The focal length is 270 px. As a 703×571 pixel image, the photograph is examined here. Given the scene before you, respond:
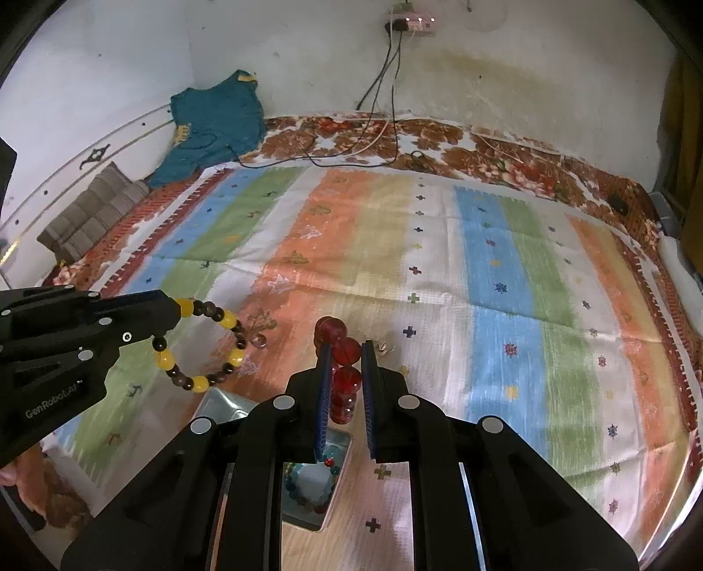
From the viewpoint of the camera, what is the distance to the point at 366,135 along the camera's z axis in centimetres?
78.5

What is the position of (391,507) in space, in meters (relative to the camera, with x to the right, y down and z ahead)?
(0.037, 0.202, 0.184)

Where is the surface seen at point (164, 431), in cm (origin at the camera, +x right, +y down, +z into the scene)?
(-21.5, 16.6, 22.3)

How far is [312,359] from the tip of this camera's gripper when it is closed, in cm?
19.4

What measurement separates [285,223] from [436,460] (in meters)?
0.491

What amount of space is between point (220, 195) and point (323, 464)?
624mm

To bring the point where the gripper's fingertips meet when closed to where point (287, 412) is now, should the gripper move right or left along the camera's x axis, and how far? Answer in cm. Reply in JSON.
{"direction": "left", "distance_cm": 2.0}

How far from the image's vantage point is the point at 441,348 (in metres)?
0.310

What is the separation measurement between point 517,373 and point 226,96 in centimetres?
125.5

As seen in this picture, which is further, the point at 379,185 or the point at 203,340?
the point at 379,185

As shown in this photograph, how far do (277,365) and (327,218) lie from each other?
0.300 metres

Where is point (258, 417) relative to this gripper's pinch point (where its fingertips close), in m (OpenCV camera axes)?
(-0.029, 0.002, -0.059)

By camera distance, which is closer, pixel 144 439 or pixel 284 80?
pixel 144 439

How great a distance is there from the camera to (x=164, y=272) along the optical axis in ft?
1.354

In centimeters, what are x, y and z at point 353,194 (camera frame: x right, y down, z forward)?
(0.7, -19.8, 55.8)

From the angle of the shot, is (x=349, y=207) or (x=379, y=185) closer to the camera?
(x=349, y=207)

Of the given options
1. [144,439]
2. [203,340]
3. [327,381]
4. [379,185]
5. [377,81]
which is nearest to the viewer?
[327,381]

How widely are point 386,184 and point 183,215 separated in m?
0.493

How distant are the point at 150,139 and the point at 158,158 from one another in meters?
0.097

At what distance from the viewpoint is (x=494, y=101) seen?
2.208ft

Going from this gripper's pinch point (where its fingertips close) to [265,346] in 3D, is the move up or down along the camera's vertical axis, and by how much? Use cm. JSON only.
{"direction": "down", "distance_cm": 3.7}

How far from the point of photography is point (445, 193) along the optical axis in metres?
0.570

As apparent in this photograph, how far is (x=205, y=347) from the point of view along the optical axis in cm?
30.9

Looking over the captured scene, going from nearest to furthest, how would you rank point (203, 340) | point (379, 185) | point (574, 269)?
point (203, 340), point (574, 269), point (379, 185)

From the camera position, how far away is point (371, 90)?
0.786m

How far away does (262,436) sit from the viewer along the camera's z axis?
0.063 meters

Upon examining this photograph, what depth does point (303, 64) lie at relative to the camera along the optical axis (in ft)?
2.473
